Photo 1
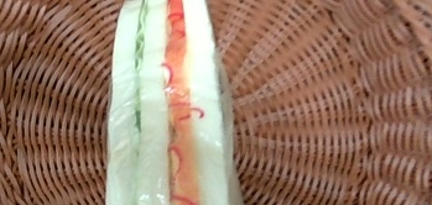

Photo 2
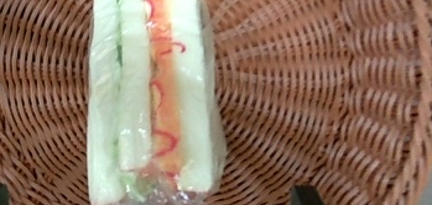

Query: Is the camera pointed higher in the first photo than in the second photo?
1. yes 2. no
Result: 1
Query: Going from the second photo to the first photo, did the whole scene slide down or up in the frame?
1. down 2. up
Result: 1
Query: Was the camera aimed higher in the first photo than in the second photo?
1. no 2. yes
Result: 2
